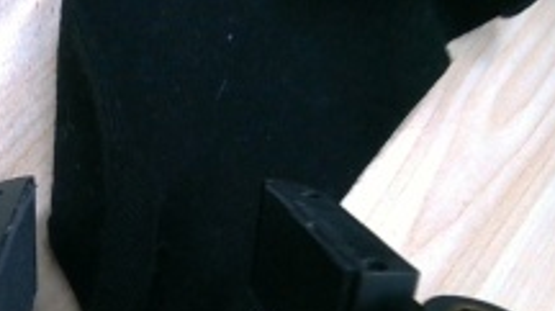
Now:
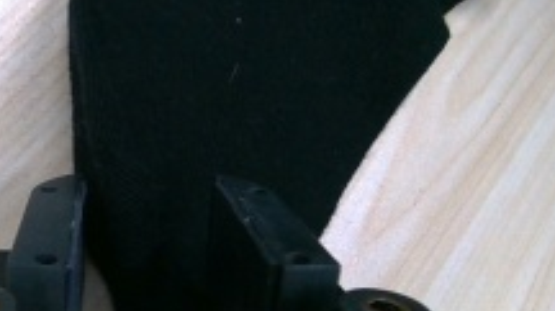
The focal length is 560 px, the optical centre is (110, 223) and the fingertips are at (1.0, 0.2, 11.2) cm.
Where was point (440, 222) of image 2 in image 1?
[484, 233]
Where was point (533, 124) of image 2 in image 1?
out of view
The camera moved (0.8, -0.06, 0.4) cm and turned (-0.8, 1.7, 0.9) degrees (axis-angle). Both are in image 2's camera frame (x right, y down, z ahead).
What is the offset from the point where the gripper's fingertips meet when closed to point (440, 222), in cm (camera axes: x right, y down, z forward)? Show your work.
In image 1: (484, 233)
Lens distortion: small
Without the rotation = (484, 233) rotated by (0.8, -1.7, -0.9) degrees = (460, 219)
Parallax in x = 460 − 440 = 20 px
Pixels from centre = 460 − 110 = 350 px
Depth = (focal length × move right − pixels from centre × move ahead) ÷ parallax = (560 × 0.8 − 350 × 0.4) ÷ 20 = (448 − 140) ÷ 20 = 308 ÷ 20 = 15.4 cm
Right of the camera = (x − centre x) × depth ÷ focal length = (440 − 110) × 15.4 ÷ 560 = 9.1 cm
Down from the camera = (y − centre y) × depth ÷ focal length = (222 − 223) × 15.4 ÷ 560 = 0.0 cm
Offset = (right, down, depth) − fingertips = (9.1, 0.0, 15.4) − (1.0, 0.2, 11.2) = (8.1, -0.2, 4.2) cm
Between the fingers? no
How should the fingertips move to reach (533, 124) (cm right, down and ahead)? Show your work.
In image 1: out of view, so can't triangulate
Depth by eye ≈ 16.4 cm
Right of the camera = (x − centre x) × depth ÷ focal length = (533 − 110) × 16.4 ÷ 560 = 12.4 cm
Down from the camera = (y − centre y) × depth ÷ focal length = (124 − 223) × 16.4 ÷ 560 = -2.9 cm
Offset = (right, down, depth) − fingertips = (12.4, -2.9, 16.4) − (1.0, 0.2, 11.2) = (11.4, -3.1, 5.2) cm
Between the fingers? no
